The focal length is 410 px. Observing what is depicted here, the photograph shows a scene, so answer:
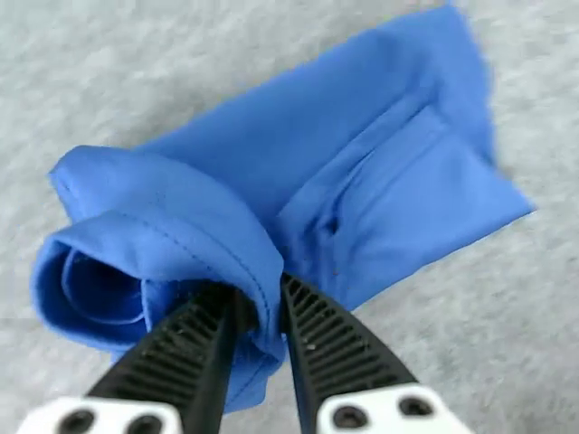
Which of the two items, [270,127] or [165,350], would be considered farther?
[270,127]

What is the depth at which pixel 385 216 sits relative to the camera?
0.205 meters

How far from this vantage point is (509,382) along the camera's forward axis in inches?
9.43

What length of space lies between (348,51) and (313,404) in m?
0.167

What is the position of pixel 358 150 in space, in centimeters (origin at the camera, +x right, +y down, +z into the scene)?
(3.9, -3.0, 20.2)

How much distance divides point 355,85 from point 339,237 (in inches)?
2.91

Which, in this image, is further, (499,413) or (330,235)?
(499,413)

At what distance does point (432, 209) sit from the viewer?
0.673 feet

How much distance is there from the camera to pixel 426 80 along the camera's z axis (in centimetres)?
21.2

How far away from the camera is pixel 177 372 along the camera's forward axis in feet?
0.286

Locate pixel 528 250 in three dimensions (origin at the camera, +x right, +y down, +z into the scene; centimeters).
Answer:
(14.6, 2.2, 24.2)

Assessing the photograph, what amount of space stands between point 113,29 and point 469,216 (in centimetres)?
20.8

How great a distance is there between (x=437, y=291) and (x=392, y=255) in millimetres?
52

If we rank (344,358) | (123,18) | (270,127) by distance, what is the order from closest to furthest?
(344,358), (270,127), (123,18)

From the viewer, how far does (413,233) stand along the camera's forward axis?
0.206m

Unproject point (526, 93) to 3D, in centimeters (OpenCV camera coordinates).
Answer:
(14.5, -7.0, 24.3)

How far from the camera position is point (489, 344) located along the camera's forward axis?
239mm

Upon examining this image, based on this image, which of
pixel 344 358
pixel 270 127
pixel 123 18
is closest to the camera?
pixel 344 358

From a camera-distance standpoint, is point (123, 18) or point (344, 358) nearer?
point (344, 358)

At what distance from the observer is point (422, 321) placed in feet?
0.774

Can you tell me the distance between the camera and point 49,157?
0.217 meters

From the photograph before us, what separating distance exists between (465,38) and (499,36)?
0.038m

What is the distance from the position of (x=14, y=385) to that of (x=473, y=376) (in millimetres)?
253
